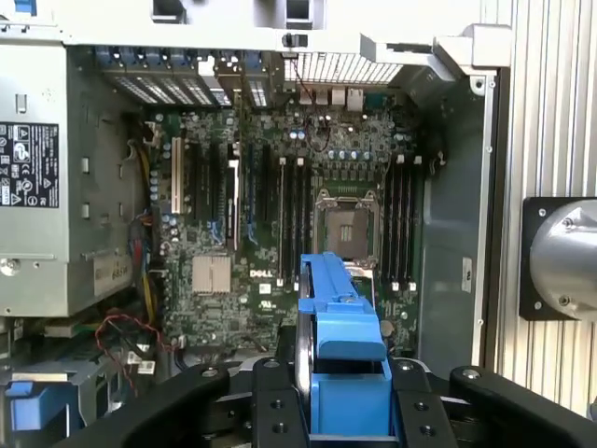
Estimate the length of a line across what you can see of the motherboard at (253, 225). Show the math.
Physical size: about 30.9 cm
Edge pixels: (158, 228), (419, 222)
Size in the image = sqrt((419 - 158)^2 + (228 - 222)^2) = 261 px
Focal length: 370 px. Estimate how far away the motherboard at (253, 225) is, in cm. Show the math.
Distance = focal length * physical size / size in the image = 370 * 30.9 / 261 = 43.8 cm
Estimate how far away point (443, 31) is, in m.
0.447
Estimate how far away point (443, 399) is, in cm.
9.8
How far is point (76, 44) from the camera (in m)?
0.269
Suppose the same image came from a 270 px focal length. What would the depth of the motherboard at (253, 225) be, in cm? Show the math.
Distance = focal length * physical size / size in the image = 270 * 30.9 / 261 = 32.0 cm
